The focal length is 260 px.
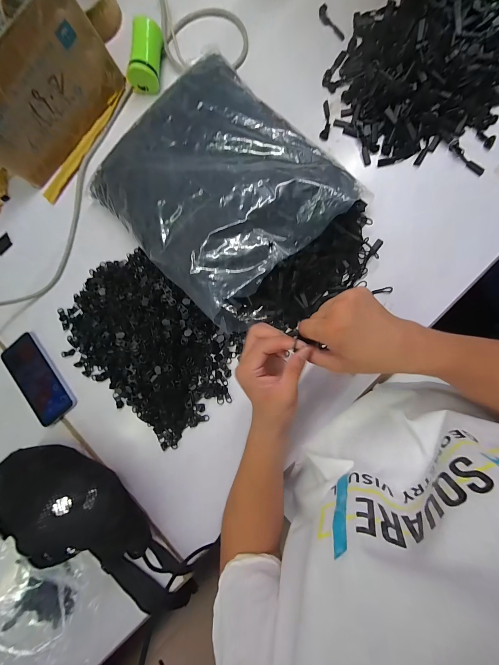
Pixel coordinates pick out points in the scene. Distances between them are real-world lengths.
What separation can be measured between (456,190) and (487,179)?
0.133ft

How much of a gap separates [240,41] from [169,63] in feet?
0.409

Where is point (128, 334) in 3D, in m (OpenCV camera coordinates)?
(-0.186, 0.003, 0.400)

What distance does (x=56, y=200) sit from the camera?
1.572 feet

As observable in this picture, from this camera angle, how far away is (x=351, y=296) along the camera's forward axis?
247 millimetres

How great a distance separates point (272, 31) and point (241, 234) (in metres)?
0.378

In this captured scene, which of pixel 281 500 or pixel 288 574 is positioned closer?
pixel 288 574

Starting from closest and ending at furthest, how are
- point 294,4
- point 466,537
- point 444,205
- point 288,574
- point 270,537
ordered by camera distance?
point 466,537
point 288,574
point 270,537
point 444,205
point 294,4

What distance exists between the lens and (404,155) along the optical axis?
1.232 ft

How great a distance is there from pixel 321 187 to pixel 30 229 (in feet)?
1.753

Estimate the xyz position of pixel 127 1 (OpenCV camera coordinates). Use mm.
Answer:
(-229, -624, 489)

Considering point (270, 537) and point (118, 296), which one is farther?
point (118, 296)

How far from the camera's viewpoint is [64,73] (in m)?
0.392

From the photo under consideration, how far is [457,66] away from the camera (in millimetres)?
339

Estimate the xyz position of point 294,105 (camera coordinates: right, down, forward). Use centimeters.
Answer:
(7.1, -35.9, 41.0)

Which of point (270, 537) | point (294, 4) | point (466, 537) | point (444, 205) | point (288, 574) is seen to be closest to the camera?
point (466, 537)

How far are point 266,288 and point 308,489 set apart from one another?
29.2 cm

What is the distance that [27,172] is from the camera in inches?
17.89

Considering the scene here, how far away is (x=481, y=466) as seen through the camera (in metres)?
0.208

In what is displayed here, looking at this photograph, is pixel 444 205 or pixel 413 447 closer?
pixel 413 447

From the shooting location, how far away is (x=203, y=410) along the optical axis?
0.412 metres

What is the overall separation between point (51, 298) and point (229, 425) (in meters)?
0.388

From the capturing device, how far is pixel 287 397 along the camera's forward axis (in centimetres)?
26.9
